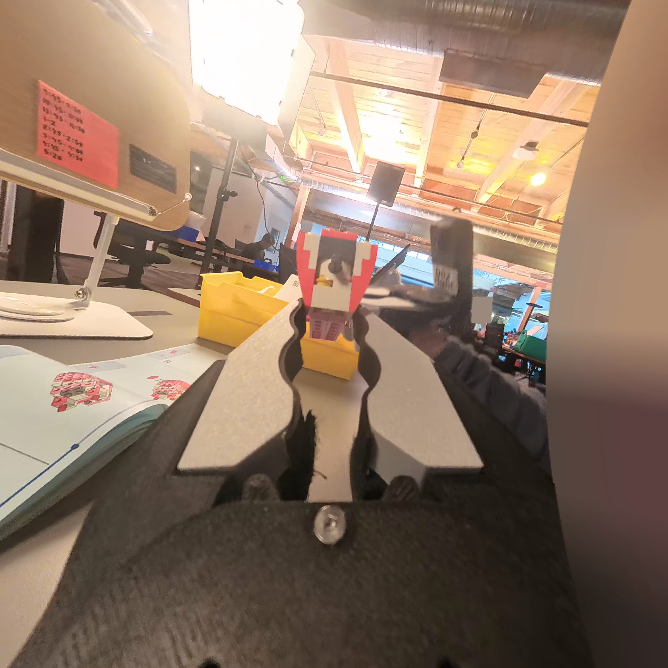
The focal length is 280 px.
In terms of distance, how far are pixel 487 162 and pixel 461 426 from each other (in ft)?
18.897

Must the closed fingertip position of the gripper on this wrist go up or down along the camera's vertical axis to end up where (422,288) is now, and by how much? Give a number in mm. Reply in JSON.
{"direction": "up", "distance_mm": 41}

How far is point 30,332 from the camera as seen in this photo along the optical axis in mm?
292

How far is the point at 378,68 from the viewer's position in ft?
11.019

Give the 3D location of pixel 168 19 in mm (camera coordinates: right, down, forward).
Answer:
(-1654, -3144, 2803)

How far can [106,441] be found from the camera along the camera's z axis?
158 millimetres

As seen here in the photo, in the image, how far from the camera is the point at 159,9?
8.837ft

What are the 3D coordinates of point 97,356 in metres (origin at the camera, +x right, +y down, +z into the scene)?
(-0.249, 0.024, 0.296)

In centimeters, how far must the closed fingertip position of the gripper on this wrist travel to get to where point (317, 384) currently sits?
28.5

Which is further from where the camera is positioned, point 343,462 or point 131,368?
point 131,368

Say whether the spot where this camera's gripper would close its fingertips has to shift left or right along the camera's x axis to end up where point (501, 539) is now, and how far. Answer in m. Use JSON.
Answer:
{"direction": "right", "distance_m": 0.030}

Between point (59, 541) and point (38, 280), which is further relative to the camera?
point (38, 280)

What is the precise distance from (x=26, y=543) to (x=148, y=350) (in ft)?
0.845

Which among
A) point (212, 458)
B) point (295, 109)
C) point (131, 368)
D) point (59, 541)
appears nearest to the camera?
point (212, 458)

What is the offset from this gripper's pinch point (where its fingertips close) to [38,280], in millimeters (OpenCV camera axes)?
(-2321, -407, 2049)

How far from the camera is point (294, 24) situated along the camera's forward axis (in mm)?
597

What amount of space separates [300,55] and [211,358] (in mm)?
709

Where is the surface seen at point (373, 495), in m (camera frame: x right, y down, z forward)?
(0.031, 0.126, 0.219)

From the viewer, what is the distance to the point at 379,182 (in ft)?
7.887

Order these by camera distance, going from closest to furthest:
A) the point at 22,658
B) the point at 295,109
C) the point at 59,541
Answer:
the point at 22,658
the point at 59,541
the point at 295,109

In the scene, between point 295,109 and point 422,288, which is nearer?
point 422,288

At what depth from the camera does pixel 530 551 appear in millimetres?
50

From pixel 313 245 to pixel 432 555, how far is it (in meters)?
0.107

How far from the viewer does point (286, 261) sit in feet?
7.838

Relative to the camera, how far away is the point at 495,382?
13.74 inches

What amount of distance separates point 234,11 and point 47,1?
1.473ft

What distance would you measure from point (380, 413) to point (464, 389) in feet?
0.092
